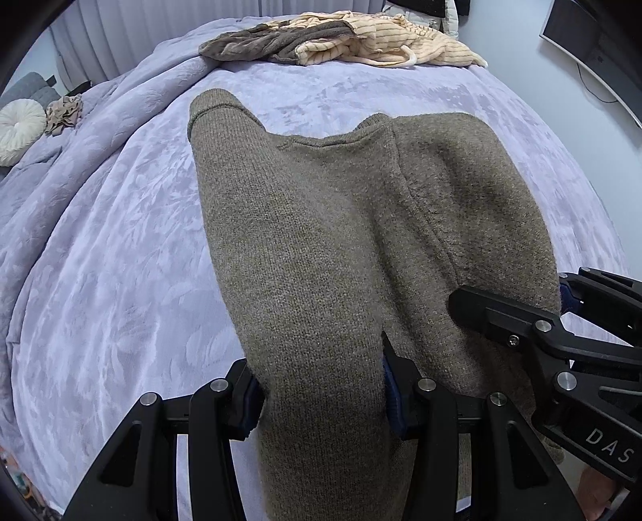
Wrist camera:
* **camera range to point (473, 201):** 3.9 in
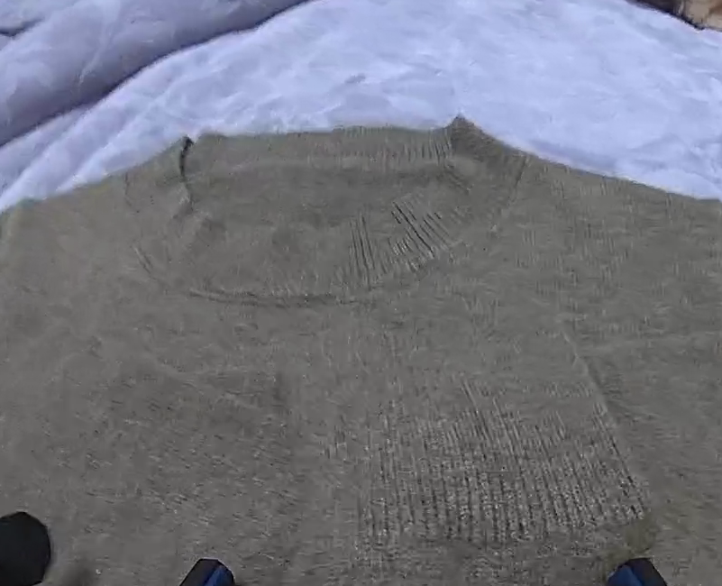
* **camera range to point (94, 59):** 14.0 in
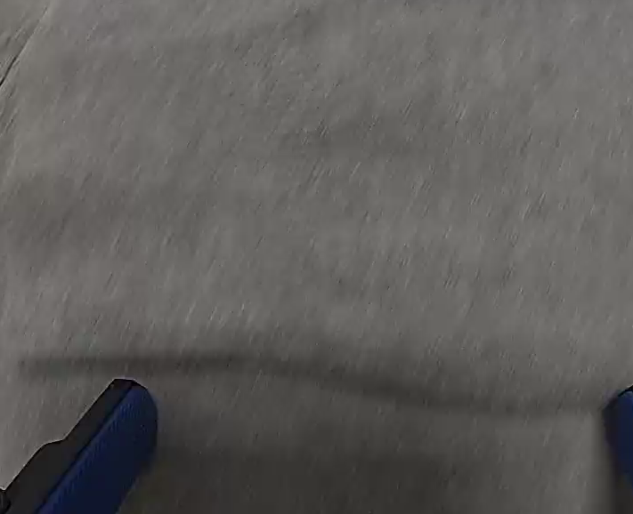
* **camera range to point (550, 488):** 3.9 in
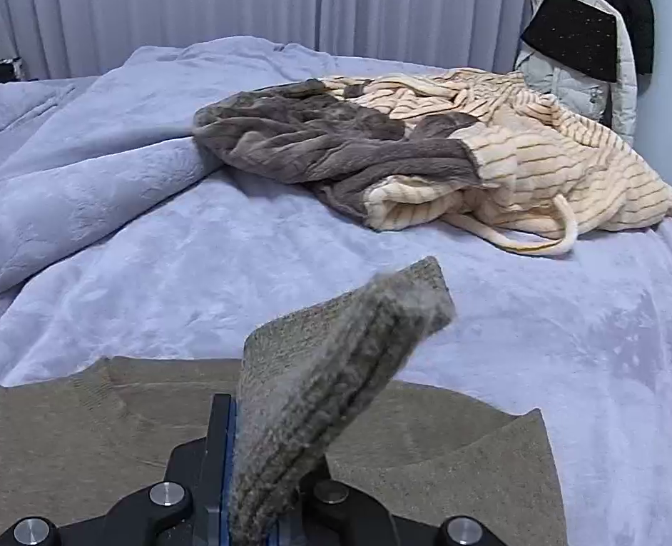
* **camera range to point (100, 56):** 56.0 in
